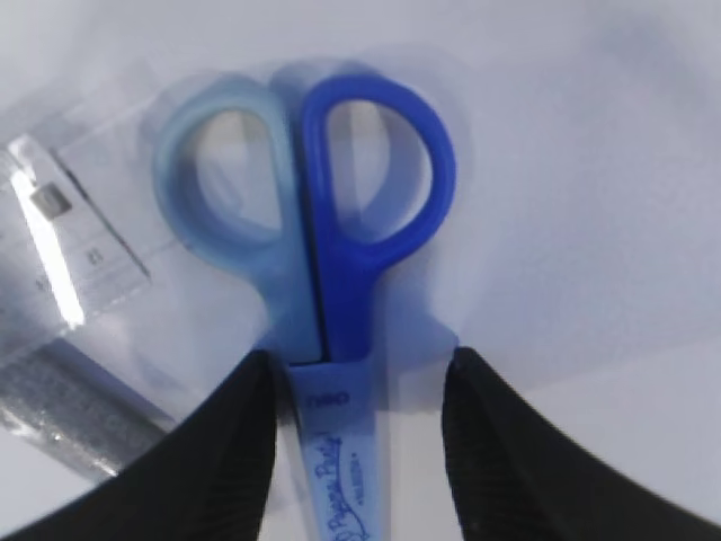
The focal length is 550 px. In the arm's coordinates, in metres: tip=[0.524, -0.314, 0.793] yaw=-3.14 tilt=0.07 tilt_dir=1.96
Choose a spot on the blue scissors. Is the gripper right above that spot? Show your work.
Blue scissors: at (327, 282)
Spot straight below the gripper: (357, 365)
Offset right in the picture ≈ -0.006 m
Offset up in the picture ≈ 0.025 m
Picture right, in the arm's axes = (cos(yaw), sin(yaw)) = (cos(-3.14), sin(-3.14)) = (-1.000, -0.002)
Picture up, in the arm's axes = (-sin(yaw), cos(yaw)) = (0.002, -1.000)
Move = offset right * picture right + offset up * picture up = -0.006 * (-1.000, -0.002) + 0.025 * (0.002, -1.000) = (0.006, -0.025) m
Target = tip + move = (0.524, -0.314) + (0.006, -0.025) = (0.530, -0.339) m
Length of the move = sqrt(0.006^2 + (-0.025)^2) = 0.026 m
Lined up (within 0.02 m)? 0.026 >= 0.02, so no
